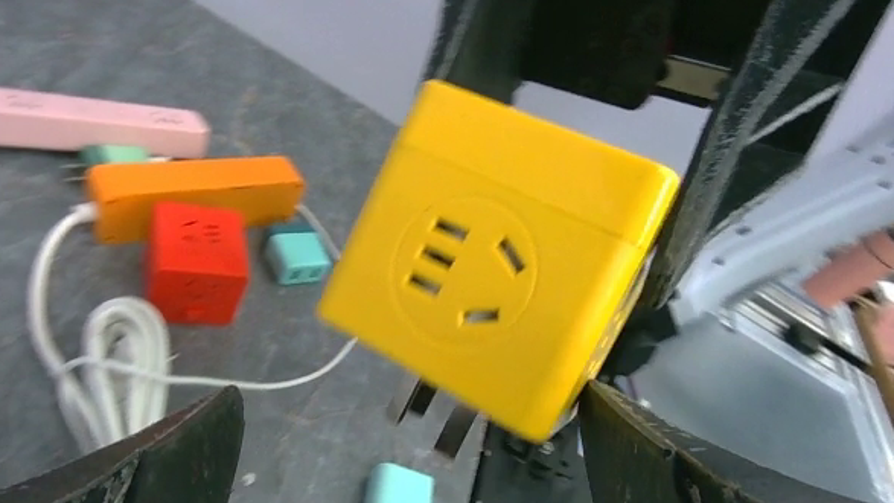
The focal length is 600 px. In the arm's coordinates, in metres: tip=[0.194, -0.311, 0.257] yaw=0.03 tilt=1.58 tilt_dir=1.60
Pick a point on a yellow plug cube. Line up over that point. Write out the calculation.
Yellow plug cube: pixel (489, 269)
Spot straight below the gripper: (408, 400)
Gap right in the picture: about -0.001 m
Gap up in the picture: about 0.005 m
Picture right, in the arm's axes = (cos(yaw), sin(yaw)) = (cos(0.03), sin(0.03)) = (1.000, 0.030)
Picture up, in the arm's axes = (-sin(yaw), cos(yaw)) = (-0.030, 1.000)
Move = gap right * picture right + gap up * picture up = -0.001 * (1.000, 0.030) + 0.005 * (-0.030, 1.000) = (-0.001, 0.005) m
Goal = tip + move = (0.194, -0.311) + (-0.001, 0.005) = (0.193, -0.306) m
Distance to move = sqrt((-0.001)^2 + 0.005^2) = 0.005 m
Lined up to begin with (within 0.02 m)? 0.005 < 0.02, so yes
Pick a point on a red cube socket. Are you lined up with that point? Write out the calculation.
Red cube socket: pixel (198, 246)
Spot straight below the gripper: (408, 400)
Gap right in the picture: about -0.070 m
Gap up in the picture: about 0.209 m
Picture right, in the arm's axes = (cos(yaw), sin(yaw)) = (cos(0.03), sin(0.03)) = (1.000, 0.030)
Picture up, in the arm's axes = (-sin(yaw), cos(yaw)) = (-0.030, 1.000)
Move = gap right * picture right + gap up * picture up = -0.070 * (1.000, 0.030) + 0.209 * (-0.030, 1.000) = (-0.076, 0.207) m
Goal = tip + move = (0.194, -0.311) + (-0.076, 0.207) = (0.118, -0.104) m
Distance to move = sqrt((-0.076)^2 + 0.207^2) = 0.221 m
Lined up (within 0.02 m)? 0.221 >= 0.02, so no
